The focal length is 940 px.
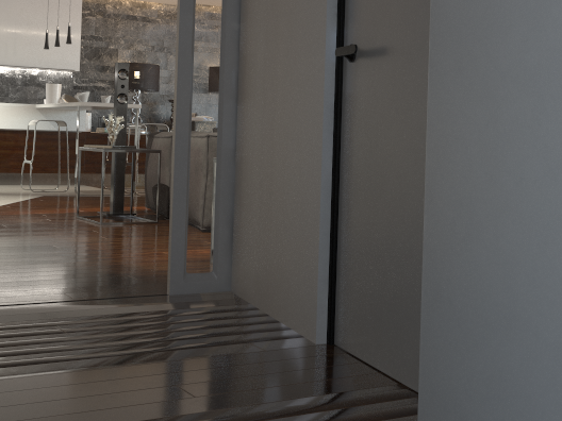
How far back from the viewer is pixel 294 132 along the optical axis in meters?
3.39

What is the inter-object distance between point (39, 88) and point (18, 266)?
805 cm

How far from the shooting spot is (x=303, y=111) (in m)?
3.29

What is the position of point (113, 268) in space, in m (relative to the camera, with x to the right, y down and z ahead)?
(-0.83, 0.28, 4.83)

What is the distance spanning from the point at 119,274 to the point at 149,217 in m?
3.21

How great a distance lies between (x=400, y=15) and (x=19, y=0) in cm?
1015

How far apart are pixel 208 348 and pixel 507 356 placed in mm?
1535

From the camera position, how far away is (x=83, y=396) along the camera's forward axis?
2.52m

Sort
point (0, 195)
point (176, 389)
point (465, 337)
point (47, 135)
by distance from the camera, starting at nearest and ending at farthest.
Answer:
point (465, 337)
point (176, 389)
point (0, 195)
point (47, 135)

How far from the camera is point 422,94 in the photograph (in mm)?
2533

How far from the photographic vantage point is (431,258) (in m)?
1.97

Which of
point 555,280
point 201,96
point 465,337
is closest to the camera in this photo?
point 555,280

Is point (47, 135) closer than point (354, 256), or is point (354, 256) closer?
point (354, 256)

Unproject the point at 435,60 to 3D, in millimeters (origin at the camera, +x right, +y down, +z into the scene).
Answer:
(328, -319, 1949)

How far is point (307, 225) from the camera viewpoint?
325 cm

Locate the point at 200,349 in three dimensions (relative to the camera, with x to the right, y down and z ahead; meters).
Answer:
(-0.25, 0.44, 3.07)

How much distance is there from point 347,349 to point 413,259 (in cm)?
57

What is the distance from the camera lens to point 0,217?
7.48 meters

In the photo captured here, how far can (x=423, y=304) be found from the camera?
201 centimetres

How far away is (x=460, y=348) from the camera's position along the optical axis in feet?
6.11

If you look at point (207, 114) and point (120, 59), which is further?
point (120, 59)

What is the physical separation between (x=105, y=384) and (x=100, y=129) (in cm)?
991
